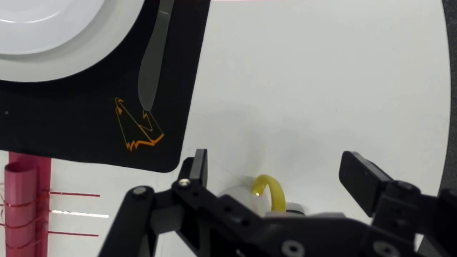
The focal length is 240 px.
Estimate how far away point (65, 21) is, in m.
0.217
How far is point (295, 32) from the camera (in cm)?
26.1
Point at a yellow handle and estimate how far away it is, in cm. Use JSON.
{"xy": [264, 180], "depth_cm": 29.8}
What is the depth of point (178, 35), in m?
0.250
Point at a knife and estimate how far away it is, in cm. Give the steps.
Pixel: (151, 61)
Opposite edges: (145, 52), (162, 55)
Apparent span = √((162 − 145)² + (55 − 52)²) = 17 px
Actual span ≈ 1.8 cm
Depth = focal length × actual span ÷ apparent span = 240 × 1.8 ÷ 17 = 25.4 cm
